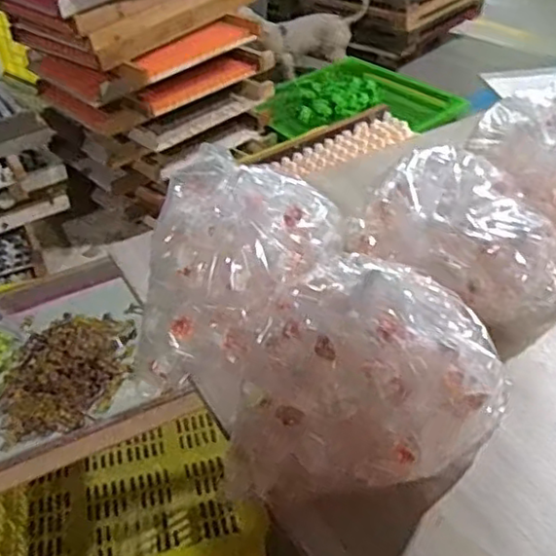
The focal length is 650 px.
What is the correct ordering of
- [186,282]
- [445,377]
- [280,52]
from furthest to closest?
[280,52] > [186,282] > [445,377]

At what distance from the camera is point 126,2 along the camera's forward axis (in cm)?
138.6

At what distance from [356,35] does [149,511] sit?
1.842 m

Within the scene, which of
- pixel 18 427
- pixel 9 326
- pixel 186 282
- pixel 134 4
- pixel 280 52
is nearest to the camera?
pixel 186 282

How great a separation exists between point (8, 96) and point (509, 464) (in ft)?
4.461

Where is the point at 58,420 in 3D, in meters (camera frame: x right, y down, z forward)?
(-0.323, 0.209, 0.948)

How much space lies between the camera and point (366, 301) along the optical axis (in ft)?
1.599

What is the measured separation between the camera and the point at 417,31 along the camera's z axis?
7.845ft

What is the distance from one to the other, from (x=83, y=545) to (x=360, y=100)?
152.3 cm

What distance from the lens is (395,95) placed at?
2.126 m

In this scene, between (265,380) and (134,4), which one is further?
(134,4)

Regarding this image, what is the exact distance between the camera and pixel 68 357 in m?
1.022

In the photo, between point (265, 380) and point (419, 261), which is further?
point (419, 261)

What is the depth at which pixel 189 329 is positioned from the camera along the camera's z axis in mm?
595

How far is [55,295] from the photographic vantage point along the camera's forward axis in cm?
115.1

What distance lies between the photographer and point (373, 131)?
1443mm

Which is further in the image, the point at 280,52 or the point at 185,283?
the point at 280,52

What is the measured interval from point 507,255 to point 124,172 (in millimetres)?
1202

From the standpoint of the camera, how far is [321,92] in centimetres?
209.4

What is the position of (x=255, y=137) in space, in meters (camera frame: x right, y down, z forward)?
(-0.062, -0.383, 1.761)

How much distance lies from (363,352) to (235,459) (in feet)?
0.441

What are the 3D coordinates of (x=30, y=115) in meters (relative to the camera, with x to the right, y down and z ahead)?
(-0.545, -0.358, 1.398)

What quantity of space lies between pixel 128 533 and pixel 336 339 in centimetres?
89.1
